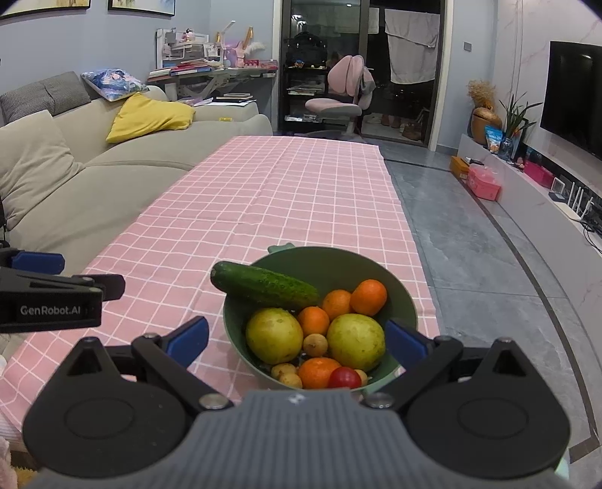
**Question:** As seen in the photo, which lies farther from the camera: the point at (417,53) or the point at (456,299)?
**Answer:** point at (417,53)

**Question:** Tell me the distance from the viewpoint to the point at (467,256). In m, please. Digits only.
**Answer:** 1.198

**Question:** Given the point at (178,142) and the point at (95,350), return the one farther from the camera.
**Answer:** point at (178,142)

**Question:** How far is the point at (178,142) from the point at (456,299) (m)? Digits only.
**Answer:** 1.311

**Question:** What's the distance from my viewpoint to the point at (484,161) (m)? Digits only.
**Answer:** 1.929

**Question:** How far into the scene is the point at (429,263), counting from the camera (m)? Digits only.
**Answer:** 1.152

